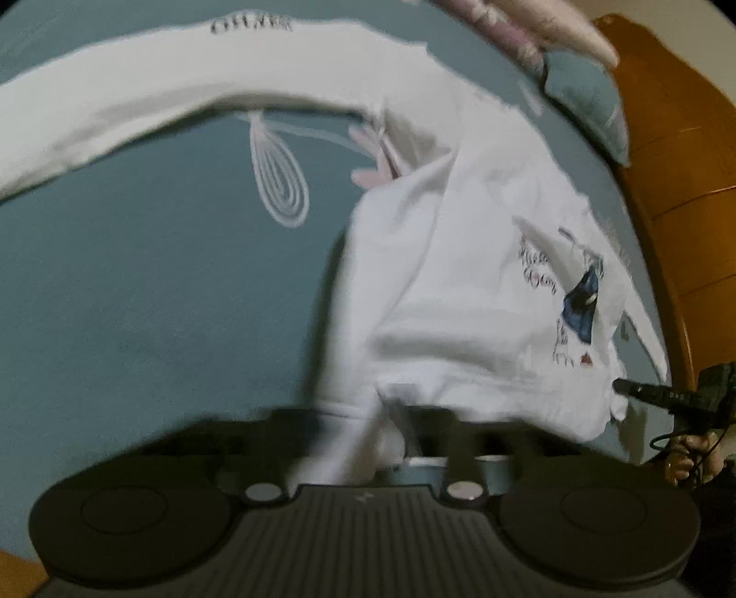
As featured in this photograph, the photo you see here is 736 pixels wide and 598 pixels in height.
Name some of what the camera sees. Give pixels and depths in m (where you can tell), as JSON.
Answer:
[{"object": "shirt", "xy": [459, 299]}, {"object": "teal pillow", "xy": [588, 97], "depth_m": 0.655}]

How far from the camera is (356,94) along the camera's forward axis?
24.1 centimetres

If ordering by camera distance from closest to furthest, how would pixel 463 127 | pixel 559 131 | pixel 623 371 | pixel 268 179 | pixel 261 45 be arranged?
pixel 268 179
pixel 261 45
pixel 463 127
pixel 623 371
pixel 559 131

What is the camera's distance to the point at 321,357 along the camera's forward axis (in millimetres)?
164

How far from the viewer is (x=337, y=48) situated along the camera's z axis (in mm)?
251

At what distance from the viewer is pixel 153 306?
0.424 feet

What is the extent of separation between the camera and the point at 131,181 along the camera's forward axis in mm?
133

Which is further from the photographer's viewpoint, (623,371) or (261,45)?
(623,371)

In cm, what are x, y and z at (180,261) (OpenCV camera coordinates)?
(-8.4, -2.2, 14.0)

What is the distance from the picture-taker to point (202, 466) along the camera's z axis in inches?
2.49

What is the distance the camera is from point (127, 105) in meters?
0.132

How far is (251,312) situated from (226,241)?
1.47 inches

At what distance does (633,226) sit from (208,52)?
112.0 centimetres

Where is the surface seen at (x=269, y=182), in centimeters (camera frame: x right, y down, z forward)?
(-5.3, -7.1, 17.7)

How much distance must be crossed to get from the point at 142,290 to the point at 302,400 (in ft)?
0.294

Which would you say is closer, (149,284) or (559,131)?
(149,284)

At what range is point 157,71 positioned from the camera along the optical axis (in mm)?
144

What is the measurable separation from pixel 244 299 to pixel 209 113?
4.77 inches
